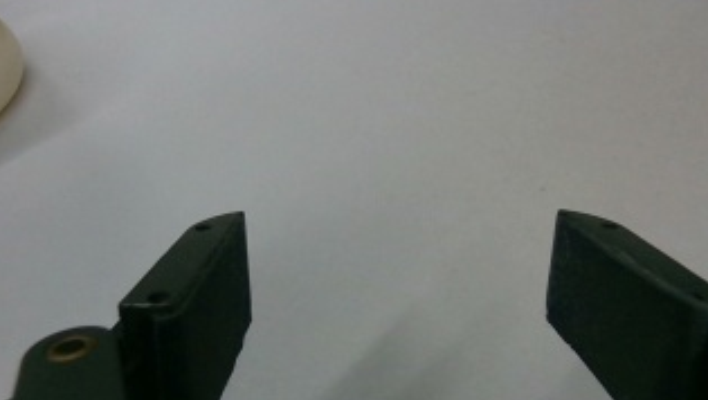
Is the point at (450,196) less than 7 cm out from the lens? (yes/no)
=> no
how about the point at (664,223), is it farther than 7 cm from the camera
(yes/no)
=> yes
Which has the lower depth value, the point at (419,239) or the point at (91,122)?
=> point at (419,239)
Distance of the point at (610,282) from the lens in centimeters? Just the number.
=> 8.0
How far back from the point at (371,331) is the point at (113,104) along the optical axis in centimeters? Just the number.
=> 8.4
